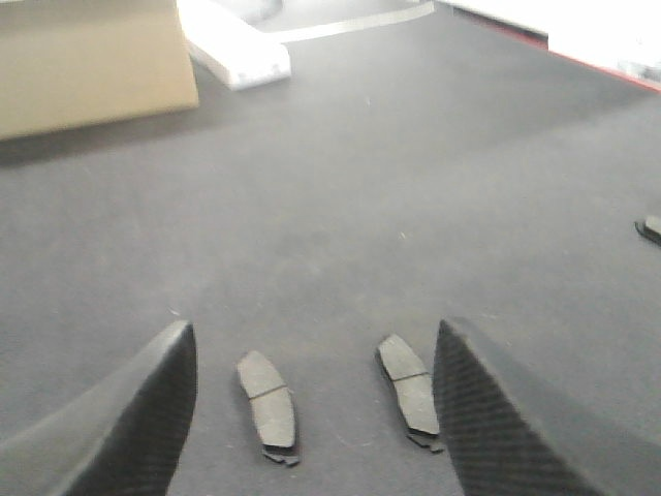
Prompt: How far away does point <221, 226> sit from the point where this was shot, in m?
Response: 0.658 meters

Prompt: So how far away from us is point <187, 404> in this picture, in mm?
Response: 120 millimeters

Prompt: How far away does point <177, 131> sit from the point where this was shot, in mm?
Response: 905 millimeters

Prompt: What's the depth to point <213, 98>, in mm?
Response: 1020 millimeters

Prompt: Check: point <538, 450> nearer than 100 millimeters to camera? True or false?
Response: True

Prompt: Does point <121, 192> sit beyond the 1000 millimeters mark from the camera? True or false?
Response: False

